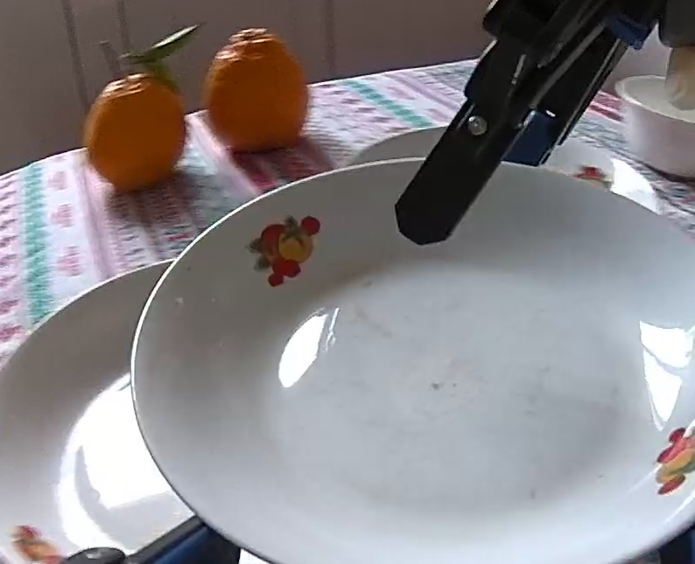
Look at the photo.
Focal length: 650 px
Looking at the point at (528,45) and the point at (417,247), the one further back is the point at (417,247).
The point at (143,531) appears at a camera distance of 0.213m.
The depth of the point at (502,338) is 0.202m.
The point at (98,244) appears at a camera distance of 0.402m.
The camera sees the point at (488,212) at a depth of 0.232m.
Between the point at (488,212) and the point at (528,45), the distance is 0.088m.
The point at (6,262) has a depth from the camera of 0.393m.
